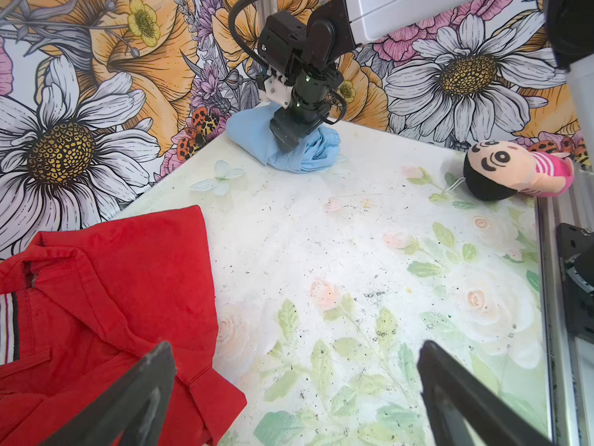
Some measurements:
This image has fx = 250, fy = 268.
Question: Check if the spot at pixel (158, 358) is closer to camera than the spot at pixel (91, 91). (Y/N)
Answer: Y

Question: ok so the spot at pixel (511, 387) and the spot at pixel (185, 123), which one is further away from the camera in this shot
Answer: the spot at pixel (185, 123)

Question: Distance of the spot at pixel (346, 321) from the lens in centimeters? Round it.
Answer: 36 cm

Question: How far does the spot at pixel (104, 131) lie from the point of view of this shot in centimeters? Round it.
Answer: 45 cm

